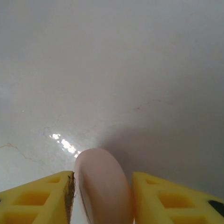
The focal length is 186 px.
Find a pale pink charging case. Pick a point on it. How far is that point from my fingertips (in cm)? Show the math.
Where the fingertips would meet: pixel (102, 179), depth ≈ 9.4 cm
Pale pink charging case: pixel (103, 191), depth ≈ 8.5 cm
Ahead = object depth - fingertip depth = 8.5 - 9.4 = -0.9 cm
Right of the fingertips ≈ 0.0 cm
Down from the fingertips ≈ 0.2 cm
Straight-line distance = sqrt(ahead^2 + right^2 + down^2) = sqrt((-0.9)^2 + 0.0^2 + 0.2^2) = 0.9 cm
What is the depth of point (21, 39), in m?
0.145
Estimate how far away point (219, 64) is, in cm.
9.1
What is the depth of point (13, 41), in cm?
14.9
